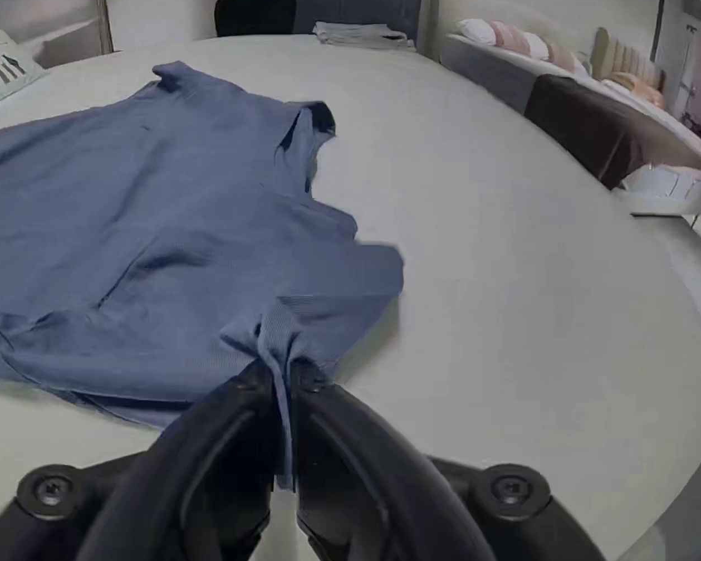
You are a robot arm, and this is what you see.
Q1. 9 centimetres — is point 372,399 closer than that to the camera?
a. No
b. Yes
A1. a. No

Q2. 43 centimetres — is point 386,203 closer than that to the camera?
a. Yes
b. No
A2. a. Yes

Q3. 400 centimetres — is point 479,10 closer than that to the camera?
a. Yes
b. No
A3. a. Yes

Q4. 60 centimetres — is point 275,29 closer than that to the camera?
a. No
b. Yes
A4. a. No

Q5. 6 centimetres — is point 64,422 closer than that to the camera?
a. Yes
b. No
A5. b. No

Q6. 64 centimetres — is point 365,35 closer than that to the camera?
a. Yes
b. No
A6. b. No

